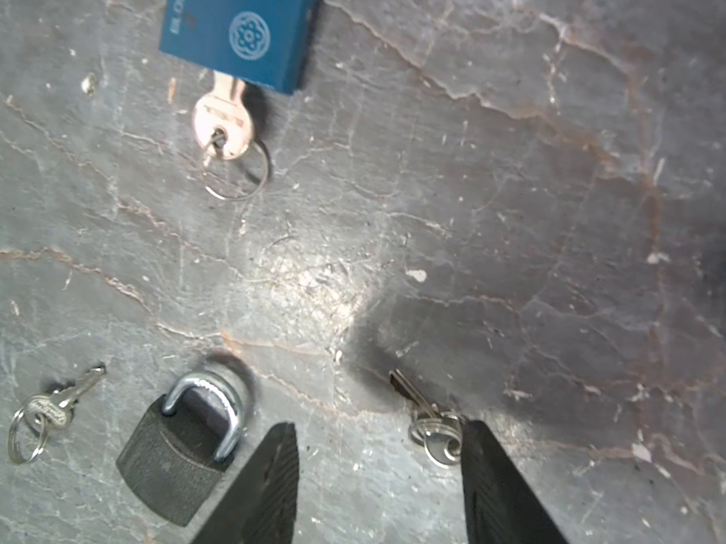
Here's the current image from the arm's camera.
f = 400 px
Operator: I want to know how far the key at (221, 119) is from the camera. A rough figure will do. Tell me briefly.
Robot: Looking through the camera, the key at (221, 119) is about 11 centimetres away.
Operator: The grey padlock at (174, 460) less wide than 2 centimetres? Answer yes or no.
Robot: No
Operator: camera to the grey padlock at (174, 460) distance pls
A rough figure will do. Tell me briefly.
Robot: Seen from the camera, the grey padlock at (174, 460) lies at a depth of 13 centimetres.
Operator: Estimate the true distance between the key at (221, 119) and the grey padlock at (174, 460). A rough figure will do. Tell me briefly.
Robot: The key at (221, 119) and the grey padlock at (174, 460) are 10 centimetres apart.
